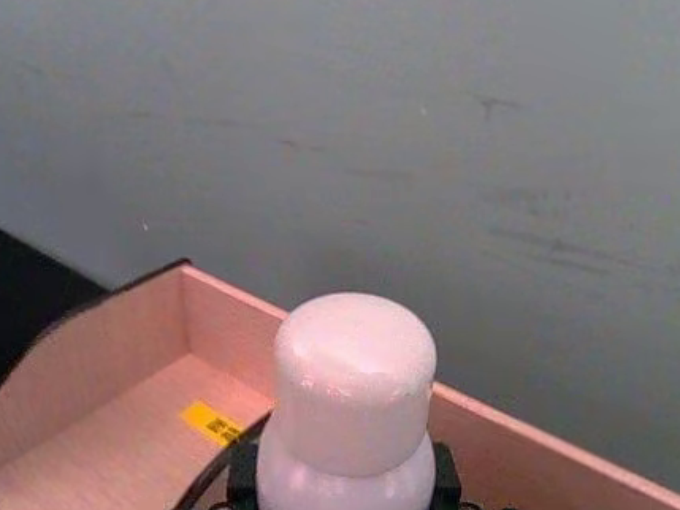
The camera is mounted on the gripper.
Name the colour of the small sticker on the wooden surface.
Yellow
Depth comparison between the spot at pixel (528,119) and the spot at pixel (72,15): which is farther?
The spot at pixel (72,15).
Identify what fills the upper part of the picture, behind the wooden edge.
A grey, scuffed wall
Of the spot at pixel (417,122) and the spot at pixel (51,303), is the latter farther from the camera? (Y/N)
Y.
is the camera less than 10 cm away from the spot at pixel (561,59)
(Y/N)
N.
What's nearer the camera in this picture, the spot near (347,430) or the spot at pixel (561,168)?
The spot near (347,430).
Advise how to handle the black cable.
Move it gently, without pulling or snagging it
